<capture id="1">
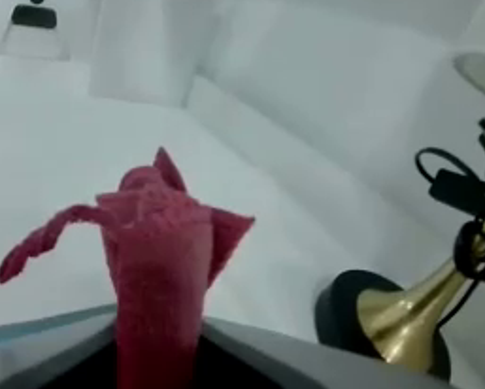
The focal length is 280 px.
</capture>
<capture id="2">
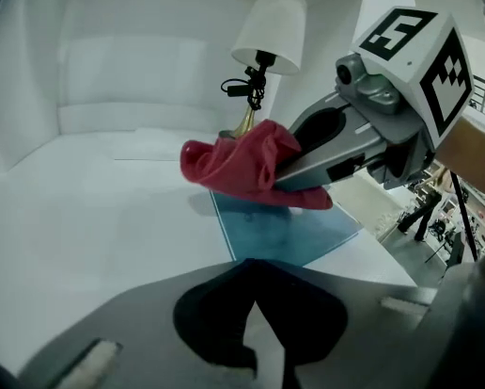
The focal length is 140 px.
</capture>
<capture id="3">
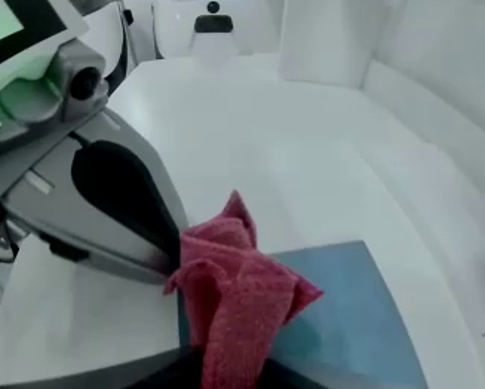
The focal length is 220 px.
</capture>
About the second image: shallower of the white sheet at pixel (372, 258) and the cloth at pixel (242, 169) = cloth
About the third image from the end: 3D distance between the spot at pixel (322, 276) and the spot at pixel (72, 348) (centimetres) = 25.0
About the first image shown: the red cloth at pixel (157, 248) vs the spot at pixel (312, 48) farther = spot at pixel (312, 48)
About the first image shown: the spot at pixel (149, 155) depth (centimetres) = 36.2
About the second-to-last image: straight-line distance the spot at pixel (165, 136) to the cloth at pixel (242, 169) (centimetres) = 29.5
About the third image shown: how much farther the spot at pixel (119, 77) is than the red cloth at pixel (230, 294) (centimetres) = 83.4
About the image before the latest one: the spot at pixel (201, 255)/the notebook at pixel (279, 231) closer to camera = spot at pixel (201, 255)
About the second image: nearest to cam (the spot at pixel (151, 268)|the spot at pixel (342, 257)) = spot at pixel (151, 268)
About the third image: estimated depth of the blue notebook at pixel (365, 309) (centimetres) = 12.9
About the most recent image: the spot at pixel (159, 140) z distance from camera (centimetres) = 27.5
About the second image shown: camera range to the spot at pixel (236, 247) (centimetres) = 12.1
